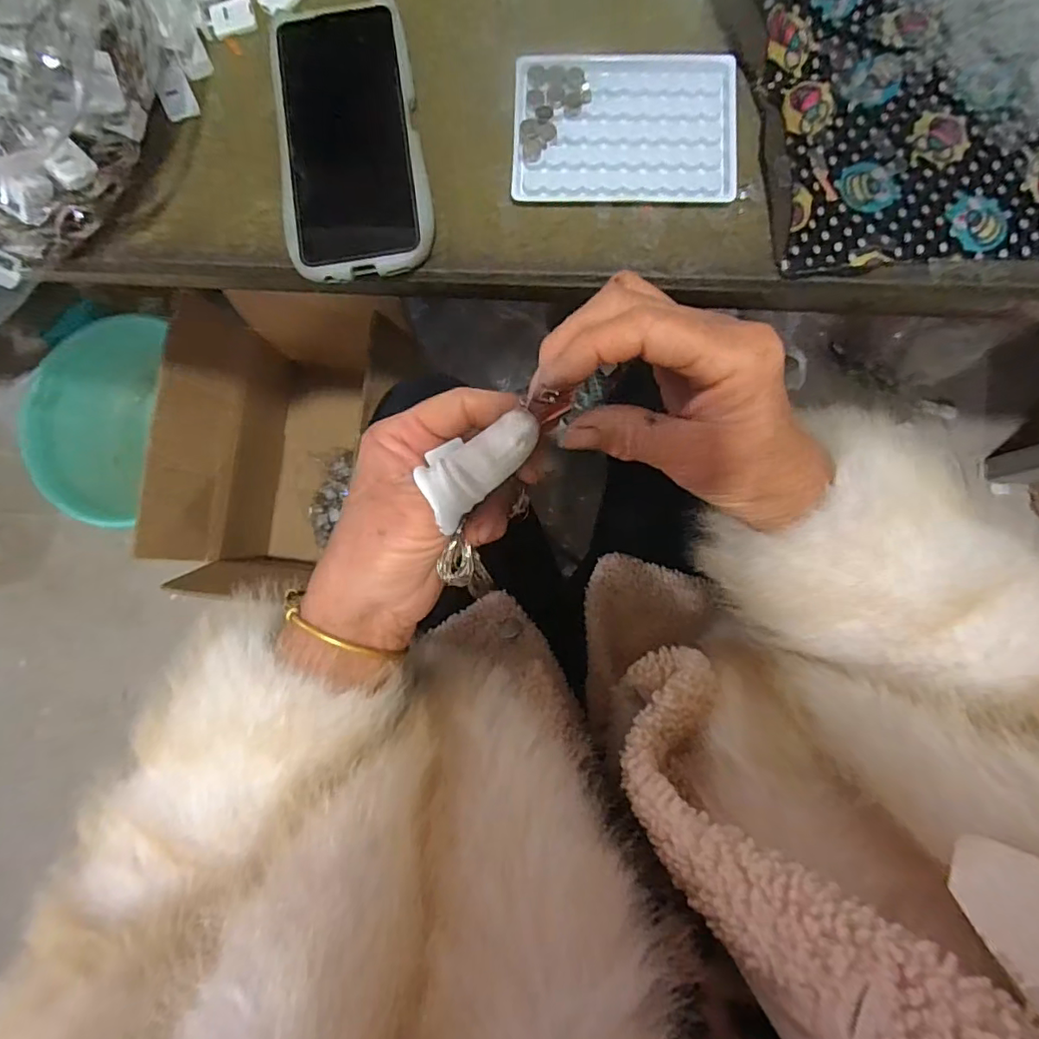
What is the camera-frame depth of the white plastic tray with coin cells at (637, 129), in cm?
32.8
